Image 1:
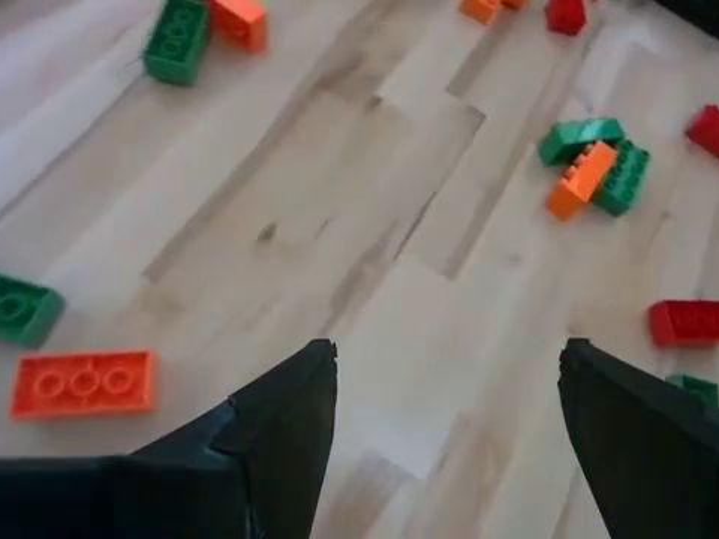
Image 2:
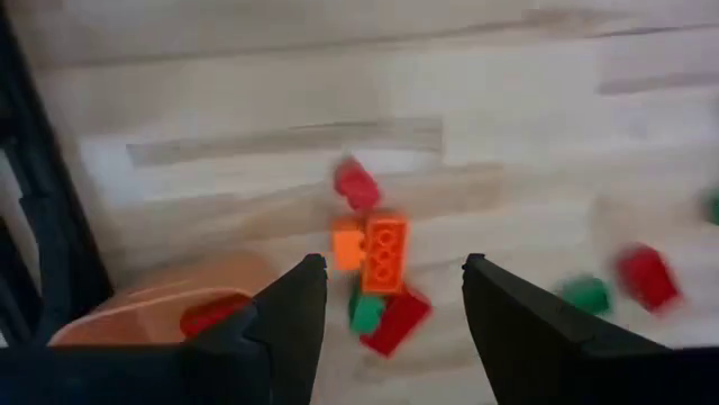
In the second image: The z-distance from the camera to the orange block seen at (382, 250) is 28.9 cm.
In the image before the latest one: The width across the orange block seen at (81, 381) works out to 3.4 cm.
